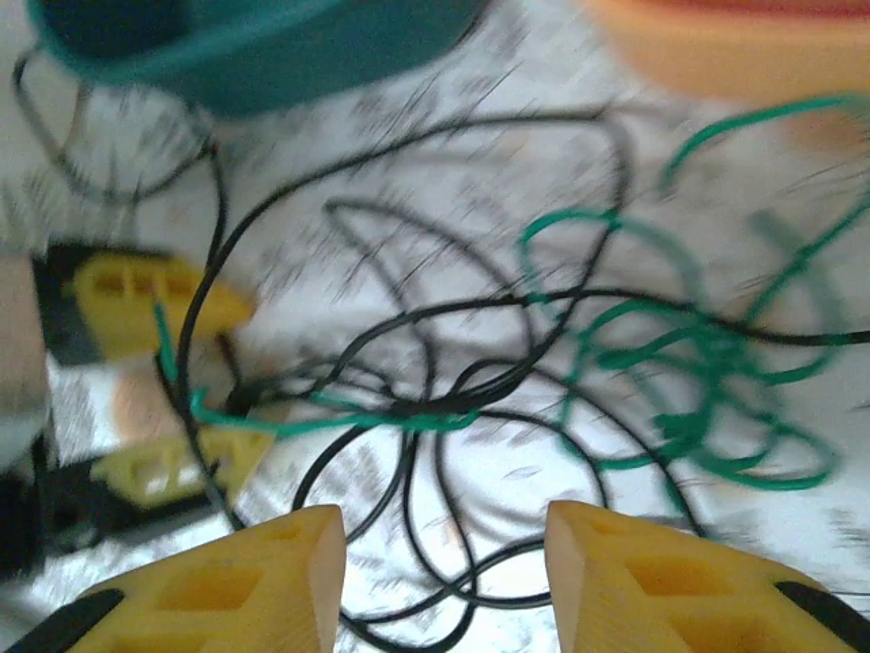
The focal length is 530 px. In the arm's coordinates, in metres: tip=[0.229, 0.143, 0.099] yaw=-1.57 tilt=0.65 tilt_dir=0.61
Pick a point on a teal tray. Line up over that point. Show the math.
Teal tray: pixel (237, 57)
Spot straight below the gripper: (548, 453)
Error right in the picture: about -0.077 m
Error up in the picture: about 0.122 m
Picture right, in the arm's axes = (cos(yaw), sin(yaw)) = (cos(-1.57), sin(-1.57)) = (0.001, -1.000)
Picture up, in the arm's axes = (-sin(yaw), cos(yaw)) = (1.000, 0.001)
Move = error right * picture right + error up * picture up = -0.077 * (0.001, -1.000) + 0.122 * (1.000, 0.001) = (0.122, 0.077) m
New position = tip + move = (0.229, 0.143) + (0.122, 0.077) = (0.351, 0.220) m
Length of the move = sqrt(0.122^2 + 0.077^2) = 0.144 m
Already lined up (within 0.02 m)? 0.144 >= 0.02, so no
